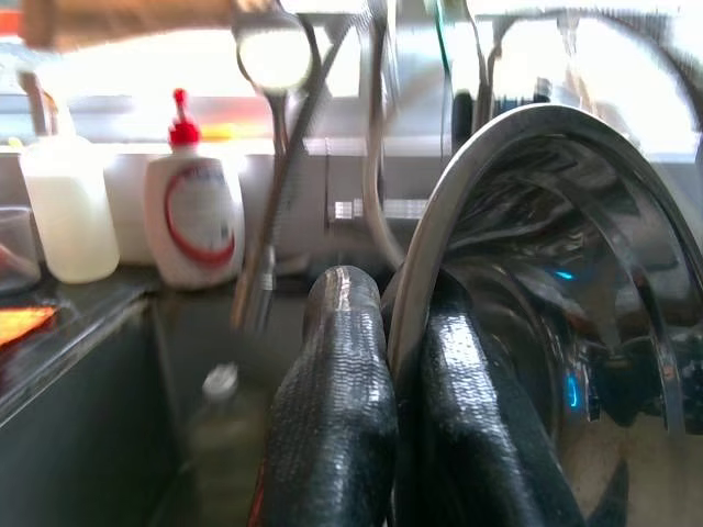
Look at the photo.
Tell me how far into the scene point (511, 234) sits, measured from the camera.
Approximately 14.3cm.

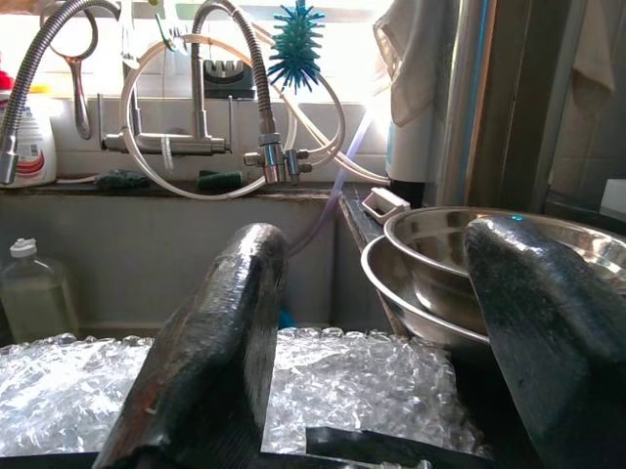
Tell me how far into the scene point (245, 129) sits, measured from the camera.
Approximately 57.5cm.

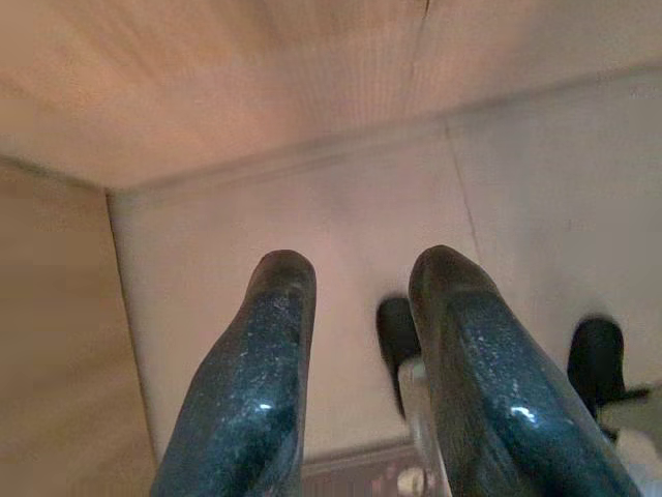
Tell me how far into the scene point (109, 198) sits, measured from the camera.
Approximately 69.3cm.

